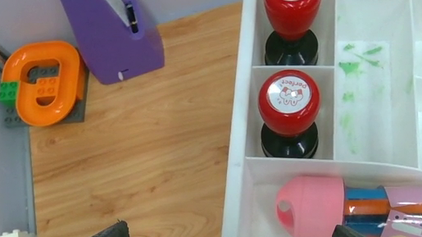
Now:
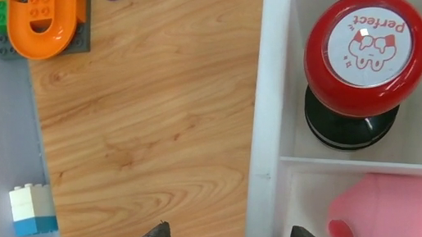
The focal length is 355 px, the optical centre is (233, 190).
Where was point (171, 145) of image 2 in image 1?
[148, 196]
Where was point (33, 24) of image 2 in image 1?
[38, 99]
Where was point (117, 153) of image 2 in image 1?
[101, 203]
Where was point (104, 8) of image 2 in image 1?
[98, 90]
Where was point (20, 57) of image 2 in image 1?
[22, 125]
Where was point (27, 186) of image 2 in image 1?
[15, 232]
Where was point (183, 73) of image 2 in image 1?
[161, 139]
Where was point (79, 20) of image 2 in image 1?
[78, 98]
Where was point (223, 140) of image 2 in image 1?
[191, 191]
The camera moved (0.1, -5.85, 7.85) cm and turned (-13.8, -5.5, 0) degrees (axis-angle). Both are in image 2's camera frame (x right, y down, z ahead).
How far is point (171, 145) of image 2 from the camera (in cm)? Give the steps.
In image 1: (148, 196)
Lens distortion: small
With the camera's turn undone = (148, 196) rotated by (13.8, 5.5, 0) degrees = (182, 110)
Parallax in y = 110 - 145 = -35 px
Pixels from centre = 110 - 190 = -80 px
Depth = (focal length * move down - pixels from centre * move ahead) / parallax = (355 * (-5.85) - (-80) * 7.85) / (-35) = (-2076.75 - (-628)) / (-35) = -1448.75 / (-35) = 41.4 cm
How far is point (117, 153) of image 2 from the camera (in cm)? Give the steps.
In image 1: (101, 203)
Lens distortion: small
With the camera's turn undone = (101, 203) rotated by (13.8, 5.5, 0) degrees = (136, 117)
Parallax in y = 117 - 153 = -36 px
Pixels from centre = 117 - 190 = -73 px
Depth = (focal length * move down - pixels from centre * move ahead) / parallax = (355 * (-5.85) - (-73) * 7.85) / (-36) = (-2076.75 - (-573.05)) / (-36) = -1503.7 / (-36) = 41.8 cm
